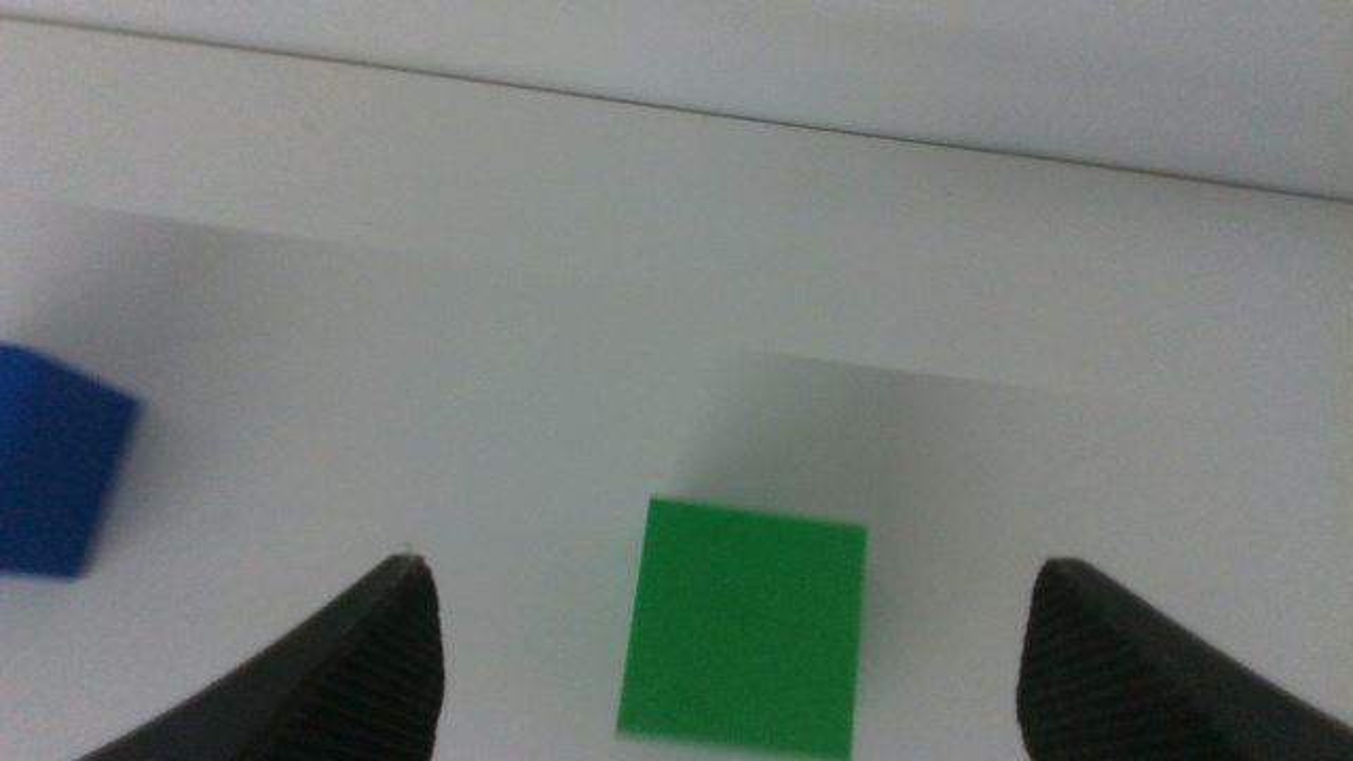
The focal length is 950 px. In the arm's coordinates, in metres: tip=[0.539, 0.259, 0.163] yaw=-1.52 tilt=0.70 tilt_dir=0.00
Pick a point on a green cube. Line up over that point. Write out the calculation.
Green cube: at (745, 626)
Where the gripper would land: (684, 682)
Error right in the image ≈ 0.014 m
Error up in the image ≈ 0.011 m
Image right, in the arm's axes = (cos(yaw), sin(yaw)) = (cos(-1.52), sin(-1.52)) = (0.051, -0.999)
Image up, in the arm's axes = (-sin(yaw), cos(yaw)) = (0.999, 0.051)
Move = error right * image right + error up * image up = 0.014 * (0.051, -0.999) + 0.011 * (0.999, 0.051) = (0.012, -0.013) m
Target = tip + move = (0.539, 0.259) + (0.012, -0.013) = (0.551, 0.246) m
Distance to move = sqrt(0.012^2 + (-0.013)^2) = 0.018 m
Lined up already (within 0.02 m)? 0.018 < 0.02, so yes
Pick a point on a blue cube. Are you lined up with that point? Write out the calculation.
Blue cube: at (60, 466)
Where the gripper would land: (684, 682)
Error right in the image ≈ -0.155 m
Error up in the image ≈ 0.051 m
Image right, in the arm's axes = (cos(yaw), sin(yaw)) = (cos(-1.52), sin(-1.52)) = (0.051, -0.999)
Image up, in the arm's axes = (-sin(yaw), cos(yaw)) = (0.999, 0.051)
Move = error right * image right + error up * image up = -0.155 * (0.051, -0.999) + 0.051 * (0.999, 0.051) = (0.043, 0.157) m
Target = tip + move = (0.539, 0.259) + (0.043, 0.157) = (0.582, 0.416) m
Distance to move = sqrt(0.043^2 + 0.157^2) = 0.163 m
Lined up (within 0.02 m)? 0.163 >= 0.02, so no
